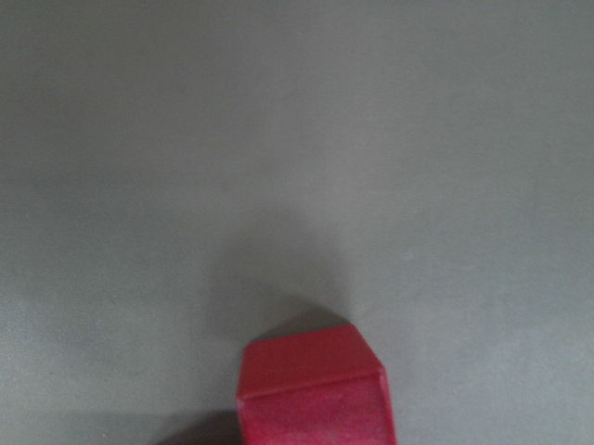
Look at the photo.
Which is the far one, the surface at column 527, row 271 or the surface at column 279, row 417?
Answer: surface at column 527, row 271
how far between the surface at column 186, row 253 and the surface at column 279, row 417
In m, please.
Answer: 0.08
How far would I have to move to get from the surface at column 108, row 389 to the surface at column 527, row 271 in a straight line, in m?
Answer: 0.19
